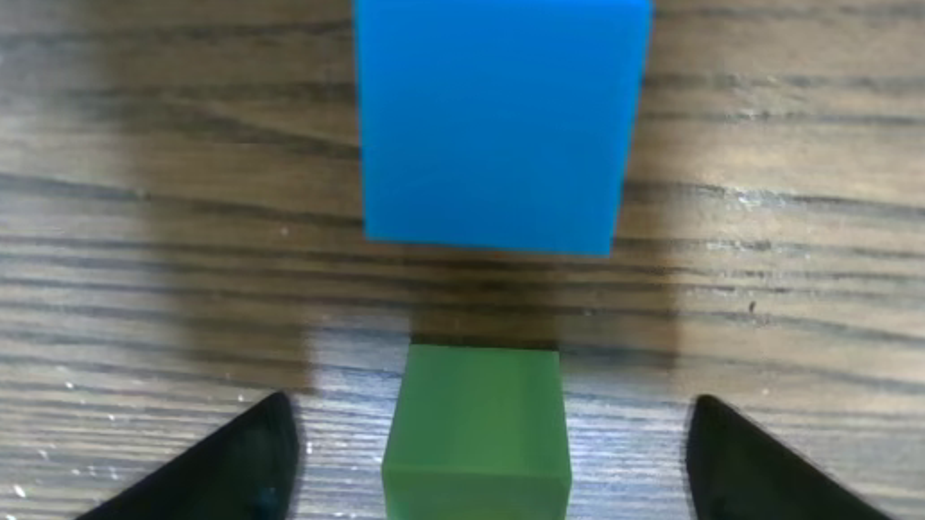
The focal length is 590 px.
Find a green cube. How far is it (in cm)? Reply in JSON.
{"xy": [479, 450], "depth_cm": 8.2}
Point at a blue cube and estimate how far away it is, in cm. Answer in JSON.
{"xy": [504, 103], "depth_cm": 5.4}
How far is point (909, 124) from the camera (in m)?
0.083
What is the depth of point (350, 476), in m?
0.074
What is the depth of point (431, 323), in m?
0.100
